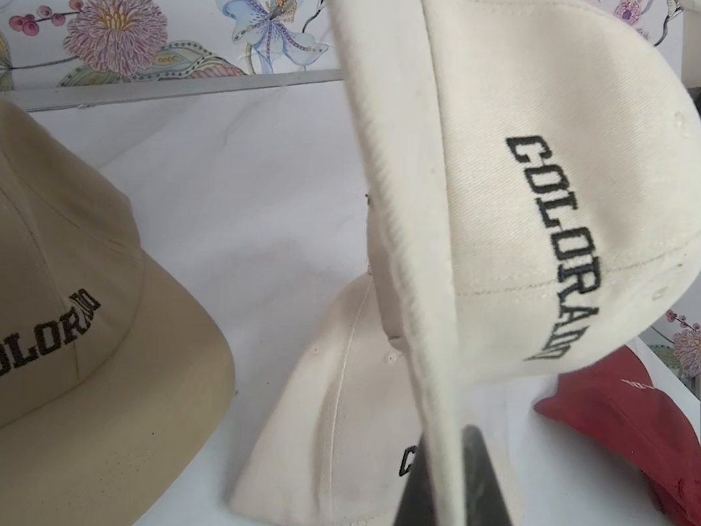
1. Is pixel <28, 131> less than 150 mm away from where the picture was taken? Return a boolean.
false
2. What is the distance between pixel <91, 80> and pixel <28, 131>, measured point to point in millimetres?
230 mm
3. Distance, pixel <10, 50> to pixel <161, 447> in millimetres?
328 mm
